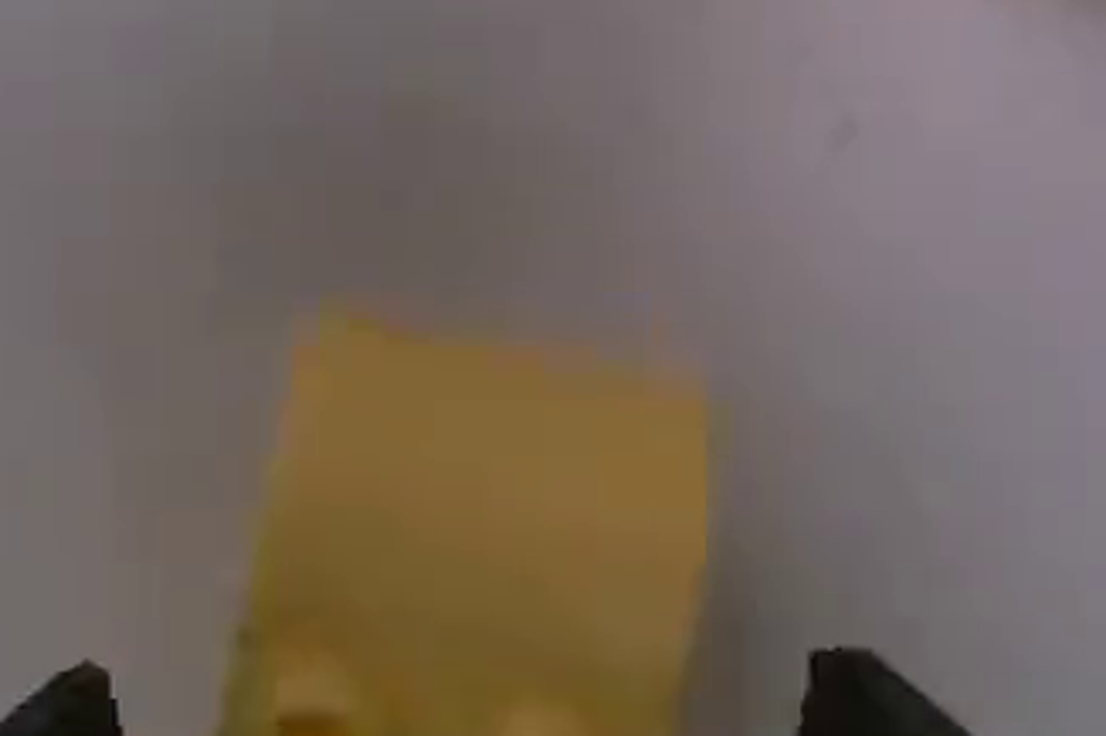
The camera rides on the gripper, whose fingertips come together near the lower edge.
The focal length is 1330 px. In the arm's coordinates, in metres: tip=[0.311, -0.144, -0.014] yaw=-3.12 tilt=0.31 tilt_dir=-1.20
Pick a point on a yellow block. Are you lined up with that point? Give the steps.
Yellow block: at (466, 561)
Where the gripper would land: (470, 731)
Error right in the picture: about 0.000 m
Error up in the picture: about 0.014 m
Picture right, in the arm's axes = (cos(yaw), sin(yaw)) = (cos(-3.12), sin(-3.12)) = (-1.000, -0.022)
Picture up, in the arm's axes = (-sin(yaw), cos(yaw)) = (0.022, -1.000)
Move = error right * picture right + error up * picture up = 0.000 * (-1.000, -0.022) + 0.014 * (0.022, -1.000) = (0.000, -0.014) m
Target = tip + move = (0.311, -0.144) + (0.000, -0.014) = (0.311, -0.158) m
Distance to move = sqrt(0.000^2 + (-0.014)^2) = 0.014 m
Lined up (within 0.02 m)? 0.014 < 0.02, so yes
